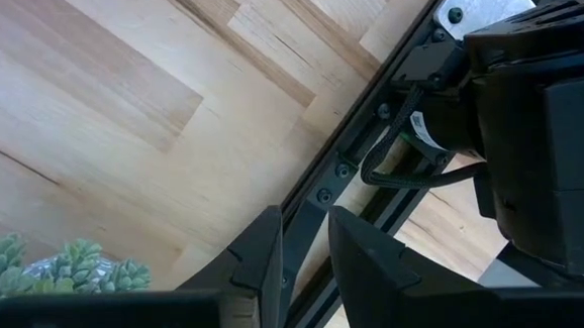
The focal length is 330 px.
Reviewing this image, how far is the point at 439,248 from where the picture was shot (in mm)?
273

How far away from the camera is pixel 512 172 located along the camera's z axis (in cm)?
10.6

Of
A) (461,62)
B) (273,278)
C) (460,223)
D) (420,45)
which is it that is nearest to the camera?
(273,278)

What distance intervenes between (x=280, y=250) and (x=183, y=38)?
0.527 ft

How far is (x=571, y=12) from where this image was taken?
9.6cm

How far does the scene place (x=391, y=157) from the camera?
0.241 m

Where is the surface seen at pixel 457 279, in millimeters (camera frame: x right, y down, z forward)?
(32, 22, 64)

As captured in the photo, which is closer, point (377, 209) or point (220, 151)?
point (220, 151)

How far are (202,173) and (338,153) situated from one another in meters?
0.089

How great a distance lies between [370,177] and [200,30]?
13.3cm

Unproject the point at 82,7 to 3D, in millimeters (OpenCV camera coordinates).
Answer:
(-118, -88, 180)

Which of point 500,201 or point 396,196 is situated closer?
point 500,201

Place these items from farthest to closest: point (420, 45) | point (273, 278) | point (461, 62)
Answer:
point (420, 45) > point (461, 62) > point (273, 278)

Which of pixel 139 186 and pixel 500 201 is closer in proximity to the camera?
pixel 500 201

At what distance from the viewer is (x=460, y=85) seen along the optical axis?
147 mm

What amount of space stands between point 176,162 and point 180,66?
0.061 m

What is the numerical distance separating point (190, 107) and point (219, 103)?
0.060ft

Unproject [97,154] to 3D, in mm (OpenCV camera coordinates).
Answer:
(-120, -6, 198)

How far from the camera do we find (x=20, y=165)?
0.190m

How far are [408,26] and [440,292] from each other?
0.686ft

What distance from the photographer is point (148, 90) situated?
0.646ft

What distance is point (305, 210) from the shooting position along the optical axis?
205mm

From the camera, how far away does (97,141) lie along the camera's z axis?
19.7 centimetres
